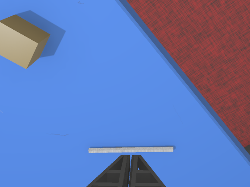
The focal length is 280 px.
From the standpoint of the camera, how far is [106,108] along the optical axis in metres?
0.240

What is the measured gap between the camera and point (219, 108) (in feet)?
3.378

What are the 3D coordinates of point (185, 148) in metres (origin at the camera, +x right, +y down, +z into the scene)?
(0.055, 0.049, 0.251)

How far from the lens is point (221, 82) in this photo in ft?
3.231

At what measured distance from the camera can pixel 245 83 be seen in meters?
0.978

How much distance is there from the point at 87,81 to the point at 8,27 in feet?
0.228

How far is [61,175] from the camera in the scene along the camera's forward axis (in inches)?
10.94

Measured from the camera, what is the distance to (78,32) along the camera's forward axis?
0.701 feet

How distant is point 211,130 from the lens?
9.43 inches

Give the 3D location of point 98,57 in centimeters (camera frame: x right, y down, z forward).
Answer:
(-2.1, -2.8, 22.1)

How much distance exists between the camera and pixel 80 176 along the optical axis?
276 mm
